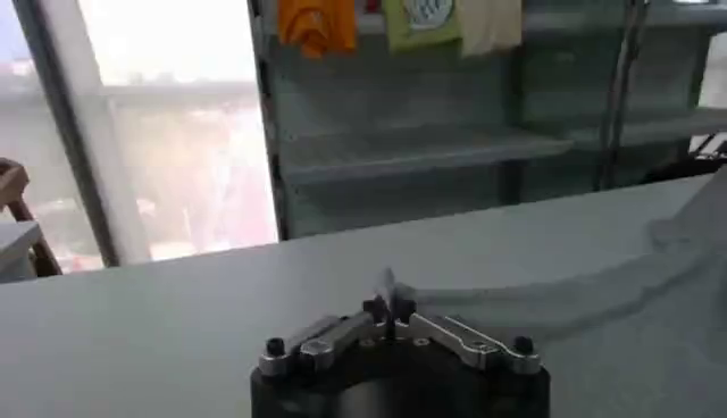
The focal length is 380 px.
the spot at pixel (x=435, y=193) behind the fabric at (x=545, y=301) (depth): 119 cm.
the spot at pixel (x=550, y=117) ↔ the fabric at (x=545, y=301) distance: 137 cm.
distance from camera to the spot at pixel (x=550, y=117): 148 cm.
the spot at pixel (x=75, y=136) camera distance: 136 cm.
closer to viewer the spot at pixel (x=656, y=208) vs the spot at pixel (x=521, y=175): The spot at pixel (x=656, y=208).
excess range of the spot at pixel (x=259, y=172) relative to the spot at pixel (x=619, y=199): 99 cm.
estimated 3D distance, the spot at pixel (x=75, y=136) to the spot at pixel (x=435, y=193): 137 cm.
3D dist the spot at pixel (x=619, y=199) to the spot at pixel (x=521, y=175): 100 cm.
